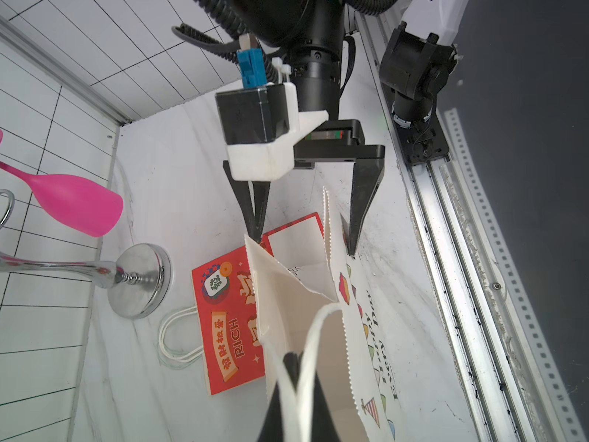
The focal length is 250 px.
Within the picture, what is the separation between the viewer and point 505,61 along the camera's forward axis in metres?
0.44

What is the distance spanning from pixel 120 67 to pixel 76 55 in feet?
0.28

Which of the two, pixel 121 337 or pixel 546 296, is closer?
pixel 546 296

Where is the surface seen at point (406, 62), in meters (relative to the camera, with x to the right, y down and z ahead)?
(0.152, -0.202, 0.343)

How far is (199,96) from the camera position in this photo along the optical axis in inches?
25.12

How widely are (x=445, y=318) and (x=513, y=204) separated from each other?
0.614ft

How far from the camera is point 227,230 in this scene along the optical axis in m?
0.50

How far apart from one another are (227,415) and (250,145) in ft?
1.41

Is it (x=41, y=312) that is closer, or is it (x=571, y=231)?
(x=571, y=231)

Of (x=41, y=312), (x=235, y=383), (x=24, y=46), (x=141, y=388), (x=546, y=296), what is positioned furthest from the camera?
(x=24, y=46)

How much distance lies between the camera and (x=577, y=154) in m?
0.37

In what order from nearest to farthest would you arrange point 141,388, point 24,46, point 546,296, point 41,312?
point 546,296
point 141,388
point 41,312
point 24,46

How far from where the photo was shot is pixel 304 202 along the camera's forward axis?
47.0cm

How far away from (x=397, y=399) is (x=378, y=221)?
241mm

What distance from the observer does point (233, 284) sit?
17.64 inches

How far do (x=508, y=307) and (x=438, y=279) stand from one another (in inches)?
3.40

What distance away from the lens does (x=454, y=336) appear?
0.35m

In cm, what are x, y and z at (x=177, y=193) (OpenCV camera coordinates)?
(-26.8, -5.8, 56.4)

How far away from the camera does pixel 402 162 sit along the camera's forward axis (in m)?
0.44

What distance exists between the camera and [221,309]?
441 millimetres

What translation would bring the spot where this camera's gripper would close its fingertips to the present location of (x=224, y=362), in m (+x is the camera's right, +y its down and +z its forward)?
(-0.116, 0.172, 0.318)

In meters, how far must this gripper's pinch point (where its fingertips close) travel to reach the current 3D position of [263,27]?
0.20

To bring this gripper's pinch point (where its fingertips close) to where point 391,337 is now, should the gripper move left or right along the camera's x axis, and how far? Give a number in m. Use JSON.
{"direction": "right", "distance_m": 0.144}

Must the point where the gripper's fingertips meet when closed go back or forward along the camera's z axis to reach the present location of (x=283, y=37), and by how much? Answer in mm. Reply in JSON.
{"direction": "forward", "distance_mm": 97}

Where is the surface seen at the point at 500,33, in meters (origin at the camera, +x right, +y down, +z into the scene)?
(0.370, -0.316, 0.454)

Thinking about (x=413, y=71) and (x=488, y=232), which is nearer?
(x=413, y=71)

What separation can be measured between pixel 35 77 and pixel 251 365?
0.75m
